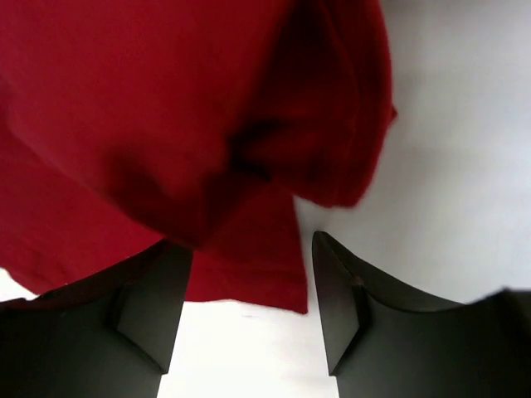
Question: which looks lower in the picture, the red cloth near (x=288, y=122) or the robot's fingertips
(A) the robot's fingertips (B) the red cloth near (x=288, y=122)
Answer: (A)

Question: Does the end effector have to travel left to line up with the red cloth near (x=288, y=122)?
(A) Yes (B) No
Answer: (B)

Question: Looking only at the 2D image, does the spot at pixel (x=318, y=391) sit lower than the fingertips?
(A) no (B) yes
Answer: (B)

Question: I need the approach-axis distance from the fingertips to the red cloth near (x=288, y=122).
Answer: 16 millimetres

